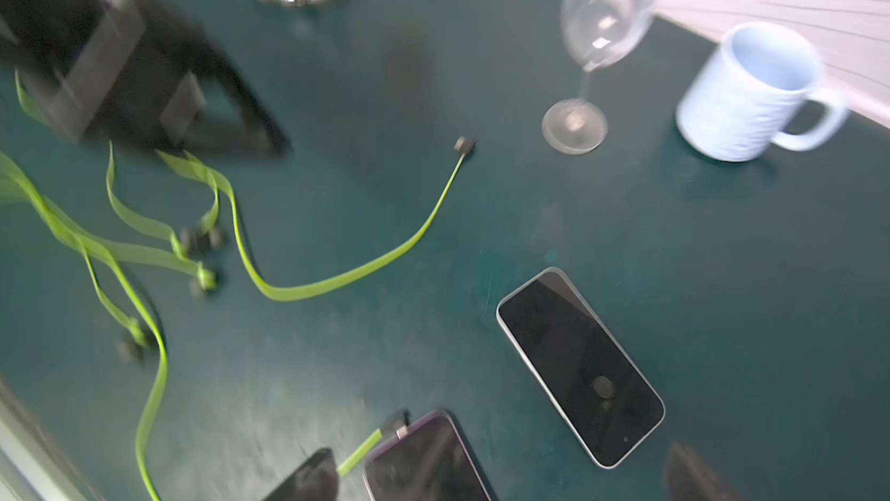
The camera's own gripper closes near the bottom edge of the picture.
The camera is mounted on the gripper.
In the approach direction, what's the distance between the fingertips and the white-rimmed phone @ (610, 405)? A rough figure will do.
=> 0.16 meters
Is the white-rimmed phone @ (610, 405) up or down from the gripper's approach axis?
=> down
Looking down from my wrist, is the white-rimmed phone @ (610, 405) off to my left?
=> no
